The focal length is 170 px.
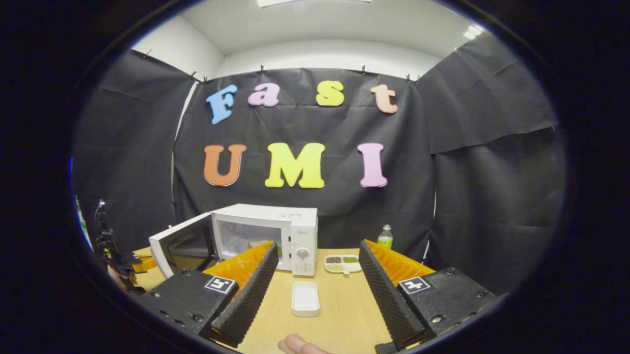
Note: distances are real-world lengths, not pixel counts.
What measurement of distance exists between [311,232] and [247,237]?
462 mm

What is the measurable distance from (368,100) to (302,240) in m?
1.041

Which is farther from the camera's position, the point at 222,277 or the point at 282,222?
the point at 282,222

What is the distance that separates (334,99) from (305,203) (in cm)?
78.6

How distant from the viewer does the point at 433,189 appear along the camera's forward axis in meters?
0.844

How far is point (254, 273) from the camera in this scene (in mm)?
87

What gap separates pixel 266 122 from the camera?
94.8cm

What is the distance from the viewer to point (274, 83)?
94.7 centimetres

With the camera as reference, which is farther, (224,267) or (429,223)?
(429,223)

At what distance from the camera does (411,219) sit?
33.88 inches

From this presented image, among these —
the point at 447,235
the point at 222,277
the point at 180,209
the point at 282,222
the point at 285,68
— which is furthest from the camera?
the point at 285,68

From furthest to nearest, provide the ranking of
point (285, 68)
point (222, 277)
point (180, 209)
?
point (285, 68) → point (180, 209) → point (222, 277)

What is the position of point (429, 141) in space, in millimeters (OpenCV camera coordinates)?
(767, -275, 884)

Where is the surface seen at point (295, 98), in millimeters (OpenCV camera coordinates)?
(-132, -592, 979)

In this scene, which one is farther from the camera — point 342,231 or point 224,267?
point 342,231

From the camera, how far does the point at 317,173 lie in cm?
95.8

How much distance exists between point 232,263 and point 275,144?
91.8 centimetres

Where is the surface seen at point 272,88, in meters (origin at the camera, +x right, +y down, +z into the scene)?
(-0.289, -0.684, 0.943)

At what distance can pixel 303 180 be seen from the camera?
95.5 cm

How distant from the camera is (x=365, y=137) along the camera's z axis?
0.961 m

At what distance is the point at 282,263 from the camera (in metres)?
0.542

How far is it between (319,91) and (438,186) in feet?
3.434

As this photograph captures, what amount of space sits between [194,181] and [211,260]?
61.1 cm
